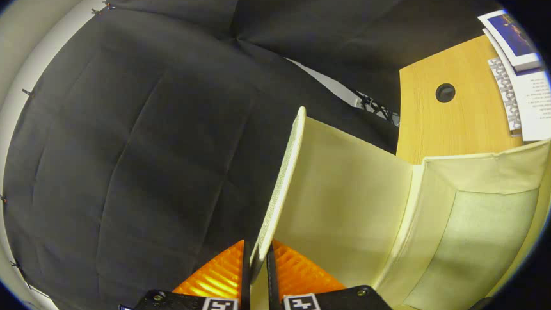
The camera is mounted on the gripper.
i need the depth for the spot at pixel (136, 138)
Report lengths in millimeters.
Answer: around 540 millimeters
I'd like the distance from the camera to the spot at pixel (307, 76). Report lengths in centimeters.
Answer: around 69.7 centimeters
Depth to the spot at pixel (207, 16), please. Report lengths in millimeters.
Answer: around 488 millimeters
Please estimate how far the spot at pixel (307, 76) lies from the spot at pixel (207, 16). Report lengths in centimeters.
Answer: around 42.9 centimeters
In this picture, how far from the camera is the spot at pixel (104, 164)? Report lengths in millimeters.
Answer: around 495 millimeters
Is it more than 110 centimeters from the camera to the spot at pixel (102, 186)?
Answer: no
